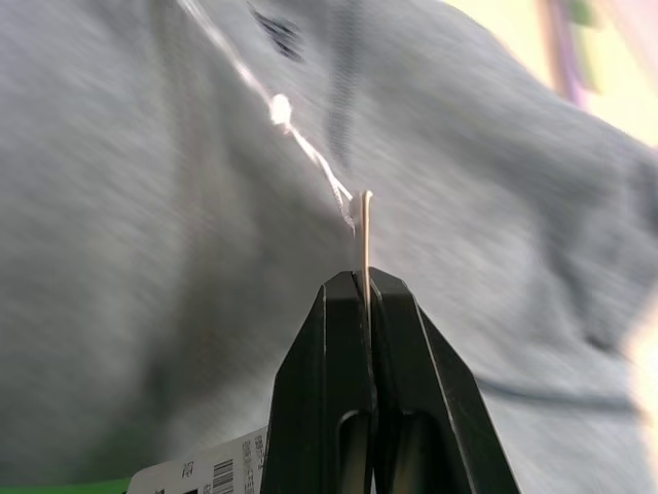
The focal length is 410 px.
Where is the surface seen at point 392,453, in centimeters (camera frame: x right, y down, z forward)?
(1.1, 3.2, 6.2)

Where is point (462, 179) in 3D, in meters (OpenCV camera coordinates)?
(0.056, -0.027, 0.163)

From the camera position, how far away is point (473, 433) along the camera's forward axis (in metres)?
0.056

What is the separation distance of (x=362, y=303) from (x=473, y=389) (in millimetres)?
25

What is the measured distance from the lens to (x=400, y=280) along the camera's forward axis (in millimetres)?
85

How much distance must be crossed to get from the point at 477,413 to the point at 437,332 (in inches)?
0.61

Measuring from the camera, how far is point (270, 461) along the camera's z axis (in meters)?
0.054

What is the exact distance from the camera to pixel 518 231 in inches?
6.60

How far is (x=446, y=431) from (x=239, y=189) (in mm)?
87

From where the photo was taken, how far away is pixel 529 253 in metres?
0.167

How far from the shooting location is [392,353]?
6.6cm

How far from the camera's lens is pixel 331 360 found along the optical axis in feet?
0.213

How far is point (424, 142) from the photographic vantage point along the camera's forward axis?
0.158 metres

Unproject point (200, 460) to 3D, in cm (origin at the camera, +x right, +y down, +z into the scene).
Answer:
(-2.6, 4.6, 8.7)

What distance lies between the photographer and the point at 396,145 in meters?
0.152

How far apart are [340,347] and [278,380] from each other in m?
0.011

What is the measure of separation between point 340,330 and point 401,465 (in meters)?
0.023
